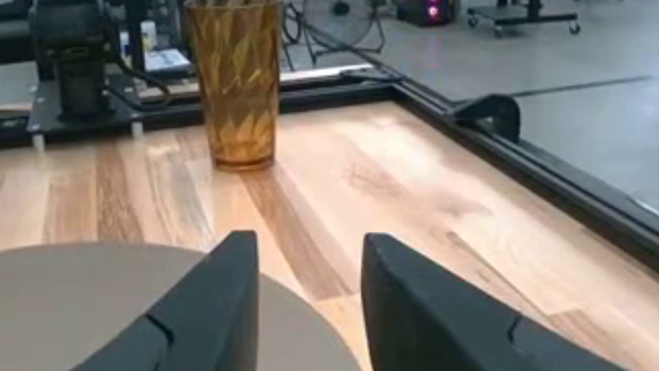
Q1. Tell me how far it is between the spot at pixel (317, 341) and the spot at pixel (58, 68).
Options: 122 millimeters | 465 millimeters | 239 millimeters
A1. 465 millimeters

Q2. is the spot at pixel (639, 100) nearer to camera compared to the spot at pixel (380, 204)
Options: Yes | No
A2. No

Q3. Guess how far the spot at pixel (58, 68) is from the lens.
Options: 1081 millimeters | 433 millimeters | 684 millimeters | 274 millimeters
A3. 684 millimeters

